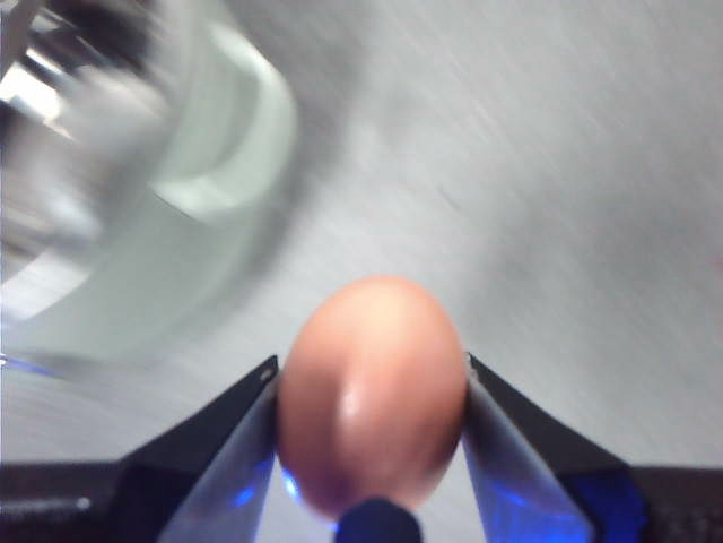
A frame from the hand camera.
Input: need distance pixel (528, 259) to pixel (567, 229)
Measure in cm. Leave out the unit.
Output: 3.0
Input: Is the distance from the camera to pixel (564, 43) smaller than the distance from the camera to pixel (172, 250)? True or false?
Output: False.
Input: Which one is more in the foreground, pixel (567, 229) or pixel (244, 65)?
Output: pixel (244, 65)
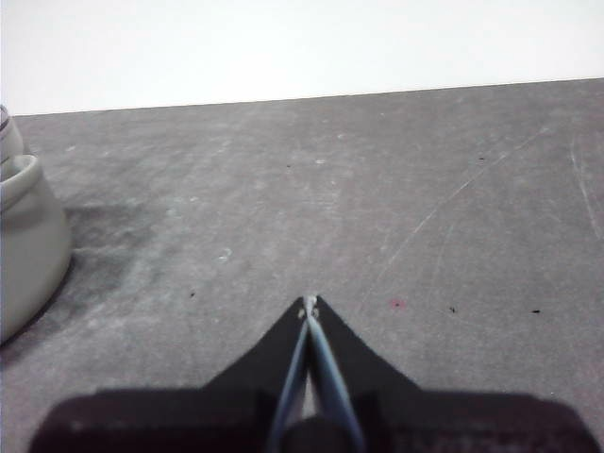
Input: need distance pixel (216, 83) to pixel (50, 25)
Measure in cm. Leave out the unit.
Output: 31.5
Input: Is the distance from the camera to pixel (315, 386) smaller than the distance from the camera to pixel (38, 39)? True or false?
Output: True.
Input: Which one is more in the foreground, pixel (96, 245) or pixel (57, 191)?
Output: pixel (96, 245)
